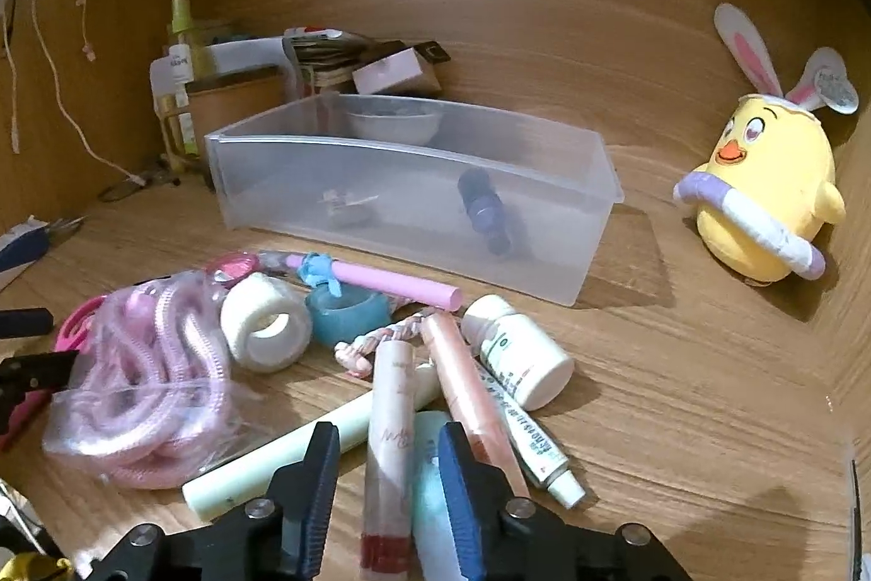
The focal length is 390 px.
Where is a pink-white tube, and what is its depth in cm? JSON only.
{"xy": [390, 445], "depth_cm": 12.1}
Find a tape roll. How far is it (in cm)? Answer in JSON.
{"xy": [267, 323], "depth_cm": 15.8}
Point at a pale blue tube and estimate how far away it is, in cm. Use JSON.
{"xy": [434, 520], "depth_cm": 11.2}
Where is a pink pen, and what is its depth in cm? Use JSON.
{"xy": [393, 282], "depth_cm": 16.0}
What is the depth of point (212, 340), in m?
0.15
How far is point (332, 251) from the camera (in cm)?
25.0
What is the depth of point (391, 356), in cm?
14.2
